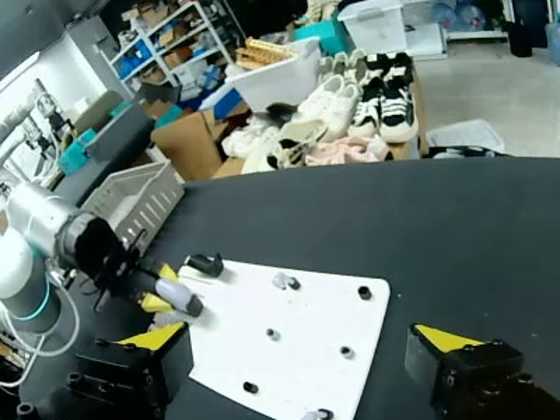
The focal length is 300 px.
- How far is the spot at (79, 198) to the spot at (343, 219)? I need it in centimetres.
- approx 131.5 centimetres
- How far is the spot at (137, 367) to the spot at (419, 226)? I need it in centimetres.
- approx 30.6 centimetres
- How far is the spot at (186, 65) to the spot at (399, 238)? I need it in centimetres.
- approx 382.7 centimetres
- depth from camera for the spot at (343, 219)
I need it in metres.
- Looks like 0.360 metres.
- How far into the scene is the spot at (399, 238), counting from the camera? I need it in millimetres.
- Close to 303 millimetres.
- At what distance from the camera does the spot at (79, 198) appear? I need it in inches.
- It's 46.0 inches away.
